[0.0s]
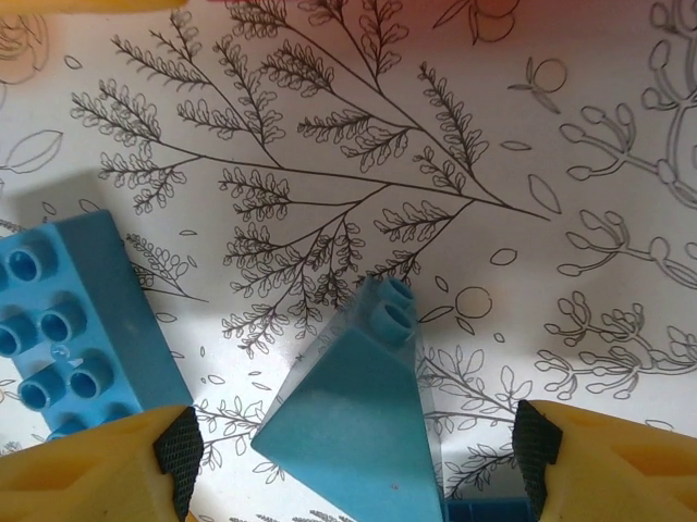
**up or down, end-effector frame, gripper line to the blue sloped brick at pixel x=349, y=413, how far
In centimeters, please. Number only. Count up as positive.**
0.7

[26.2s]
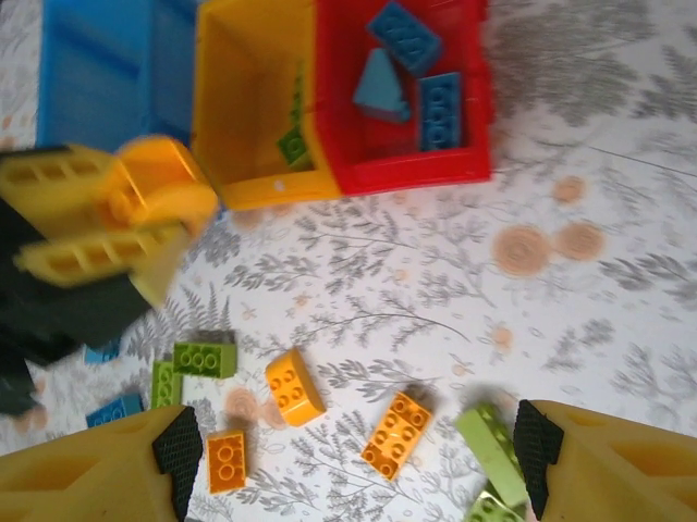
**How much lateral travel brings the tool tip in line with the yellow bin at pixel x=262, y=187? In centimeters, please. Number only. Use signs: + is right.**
-7.8

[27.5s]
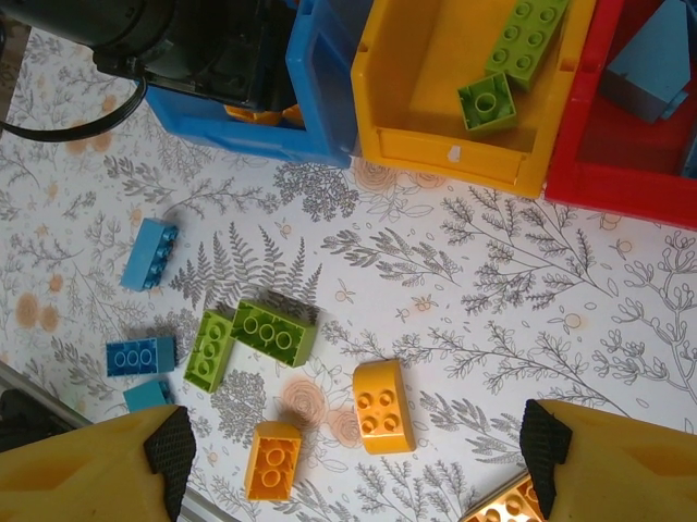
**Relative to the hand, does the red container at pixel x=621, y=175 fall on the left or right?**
right

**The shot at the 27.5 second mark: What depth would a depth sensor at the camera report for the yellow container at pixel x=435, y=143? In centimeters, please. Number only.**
26.4

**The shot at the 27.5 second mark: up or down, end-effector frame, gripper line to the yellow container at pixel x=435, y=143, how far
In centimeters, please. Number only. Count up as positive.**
2.6

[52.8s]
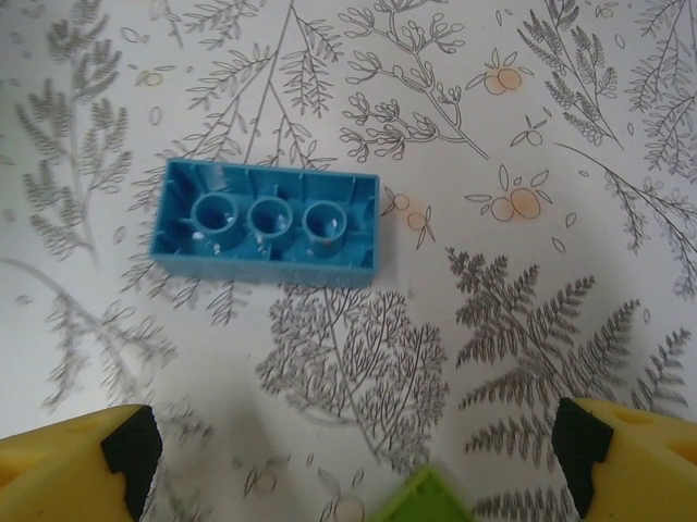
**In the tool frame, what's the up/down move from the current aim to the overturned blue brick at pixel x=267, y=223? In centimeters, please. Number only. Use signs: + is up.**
2.6

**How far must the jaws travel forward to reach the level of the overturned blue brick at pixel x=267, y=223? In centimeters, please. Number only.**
5.6

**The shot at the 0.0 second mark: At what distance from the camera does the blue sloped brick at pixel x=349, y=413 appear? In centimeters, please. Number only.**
8.6

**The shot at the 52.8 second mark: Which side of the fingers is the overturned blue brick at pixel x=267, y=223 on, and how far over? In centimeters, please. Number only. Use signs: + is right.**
-2.7

